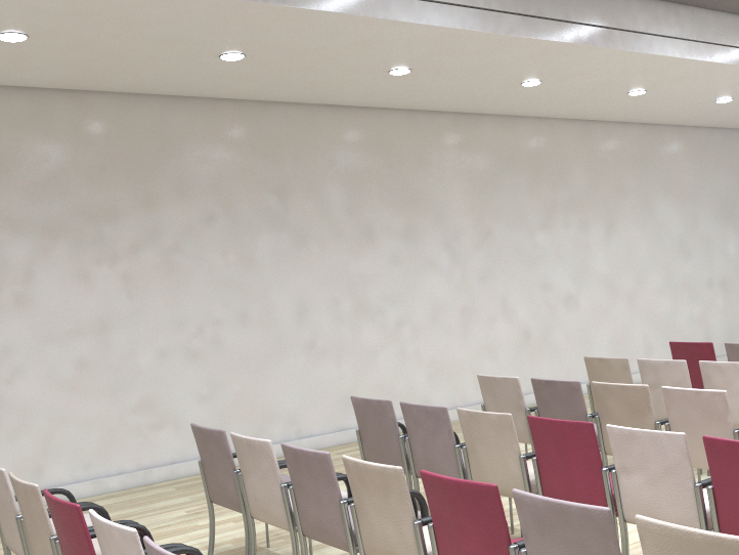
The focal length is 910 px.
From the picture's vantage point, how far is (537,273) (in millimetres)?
11233

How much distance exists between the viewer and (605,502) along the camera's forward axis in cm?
470

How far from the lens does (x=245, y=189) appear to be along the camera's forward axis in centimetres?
881

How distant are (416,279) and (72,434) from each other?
13.4 feet

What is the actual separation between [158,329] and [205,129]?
6.37 ft

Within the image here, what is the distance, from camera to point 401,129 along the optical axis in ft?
32.9

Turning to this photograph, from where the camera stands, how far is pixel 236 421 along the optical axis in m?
8.65

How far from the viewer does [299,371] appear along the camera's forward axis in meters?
9.10

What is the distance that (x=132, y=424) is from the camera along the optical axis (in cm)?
802

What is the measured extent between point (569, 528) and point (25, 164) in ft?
19.5

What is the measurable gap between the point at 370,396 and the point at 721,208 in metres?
6.98

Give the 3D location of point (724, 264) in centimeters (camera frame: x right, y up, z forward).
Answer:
(527, 19, 1364)

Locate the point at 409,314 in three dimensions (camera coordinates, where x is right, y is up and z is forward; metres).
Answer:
(0.44, -0.41, 9.98)

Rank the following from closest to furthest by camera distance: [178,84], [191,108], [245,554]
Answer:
[245,554]
[178,84]
[191,108]

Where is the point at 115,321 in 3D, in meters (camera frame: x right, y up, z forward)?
(-2.25, -0.38, 7.96)

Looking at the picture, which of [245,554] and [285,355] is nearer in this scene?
[245,554]

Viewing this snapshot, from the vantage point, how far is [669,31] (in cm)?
839

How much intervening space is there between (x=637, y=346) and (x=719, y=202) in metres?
2.89

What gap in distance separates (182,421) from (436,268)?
3.45m

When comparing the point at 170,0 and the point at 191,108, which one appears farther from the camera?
the point at 191,108

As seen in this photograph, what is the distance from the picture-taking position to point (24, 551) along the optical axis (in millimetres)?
4514

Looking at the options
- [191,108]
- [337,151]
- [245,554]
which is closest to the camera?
[245,554]
